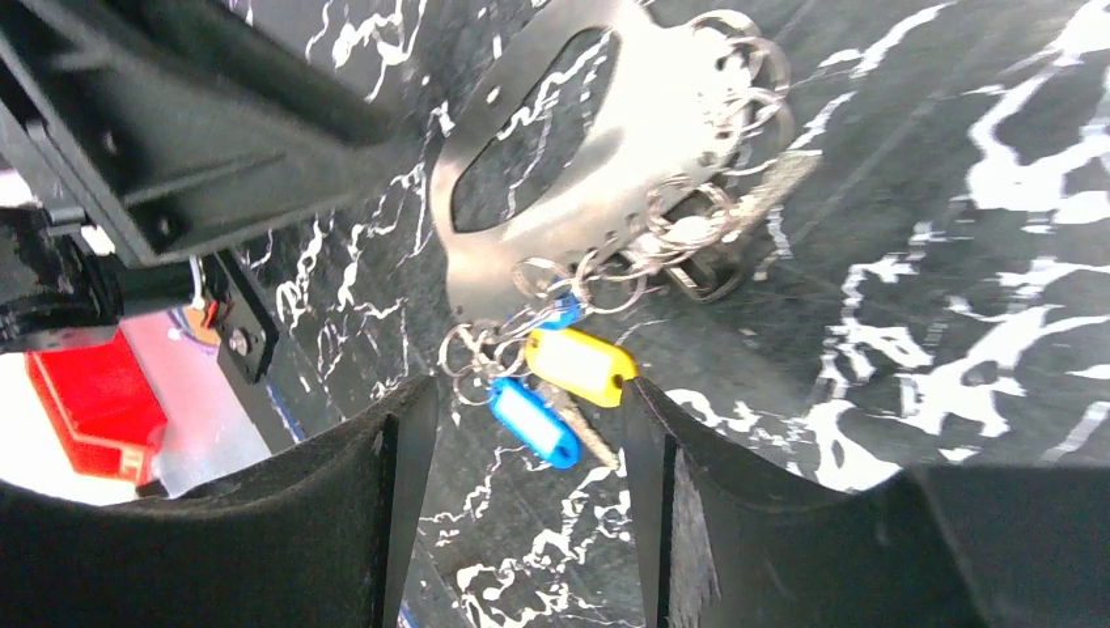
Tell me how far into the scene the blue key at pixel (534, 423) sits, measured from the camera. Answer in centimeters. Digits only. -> 23.3
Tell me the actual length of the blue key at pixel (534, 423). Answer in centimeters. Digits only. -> 4.9
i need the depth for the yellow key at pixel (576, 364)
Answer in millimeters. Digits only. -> 213
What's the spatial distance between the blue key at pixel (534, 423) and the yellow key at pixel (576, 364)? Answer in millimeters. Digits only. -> 36
